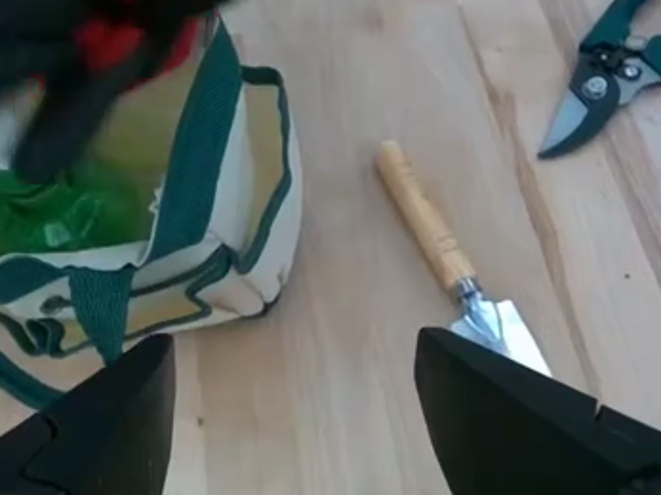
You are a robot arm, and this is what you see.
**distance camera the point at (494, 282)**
In this image, the depth of the point at (494, 282) is roughly 32.9 centimetres.

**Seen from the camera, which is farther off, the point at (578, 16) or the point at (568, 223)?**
Checking the point at (578, 16) against the point at (568, 223), the farther from the camera turns out to be the point at (578, 16).

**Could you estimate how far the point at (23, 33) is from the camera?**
Along the camera's viewing axis, the point at (23, 33) is 16.0 centimetres out.

